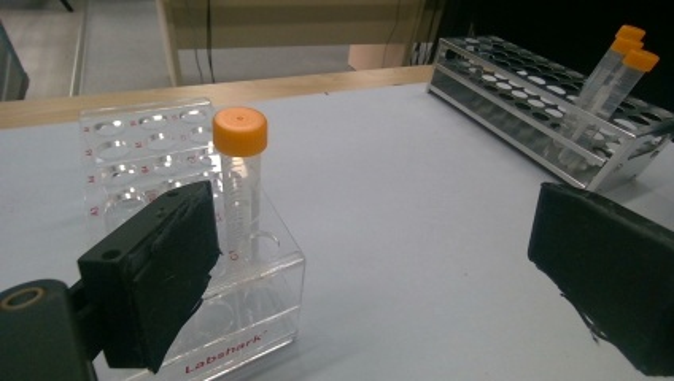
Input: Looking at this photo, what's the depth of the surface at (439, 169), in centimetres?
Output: 34.3 cm
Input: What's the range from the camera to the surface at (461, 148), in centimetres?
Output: 38.0 cm
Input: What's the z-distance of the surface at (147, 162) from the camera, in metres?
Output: 0.188 m
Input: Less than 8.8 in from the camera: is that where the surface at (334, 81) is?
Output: no
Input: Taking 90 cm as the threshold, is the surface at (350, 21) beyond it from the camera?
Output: yes
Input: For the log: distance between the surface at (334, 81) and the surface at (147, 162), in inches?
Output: 14.7 in
